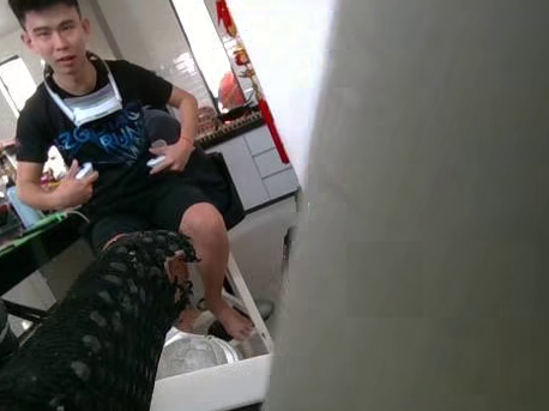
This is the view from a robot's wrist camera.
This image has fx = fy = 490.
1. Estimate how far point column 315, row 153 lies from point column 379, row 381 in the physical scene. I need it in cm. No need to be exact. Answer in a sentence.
The distance is about 3 cm.
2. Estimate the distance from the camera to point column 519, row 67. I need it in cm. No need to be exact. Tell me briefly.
Estimated at 4 cm.
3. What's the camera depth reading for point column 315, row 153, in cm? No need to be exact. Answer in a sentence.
Point column 315, row 153 sits about 5 cm away.
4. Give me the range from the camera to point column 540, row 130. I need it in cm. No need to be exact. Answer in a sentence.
Point column 540, row 130 sits about 4 cm away.
